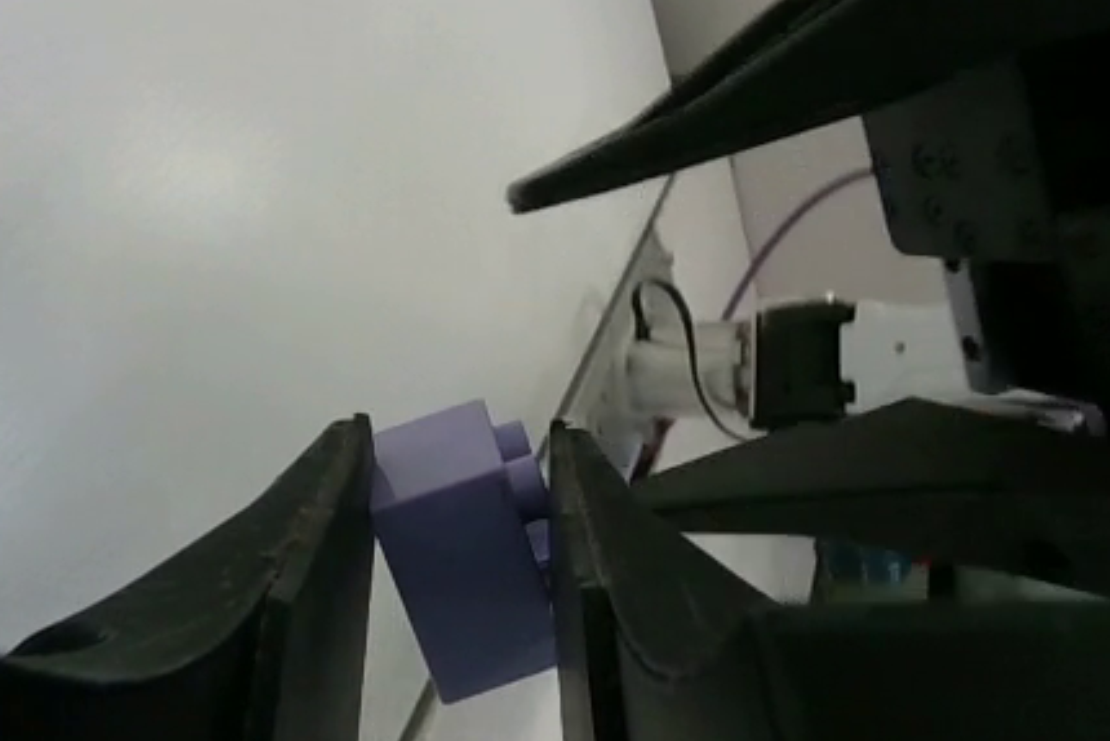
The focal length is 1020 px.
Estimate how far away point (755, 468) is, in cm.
19.6
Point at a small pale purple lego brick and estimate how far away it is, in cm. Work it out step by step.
Pixel: (460, 491)
Edges: (429, 418), (516, 677)
Size in the image = √((516 − 429)² + (677 − 418)²) = 273 px
True size ≈ 3.9 cm
Depth = focal length × true size / size in the image = 1020 × 3.9 / 273 = 14.6 cm
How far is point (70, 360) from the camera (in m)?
0.299
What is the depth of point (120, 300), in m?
0.316
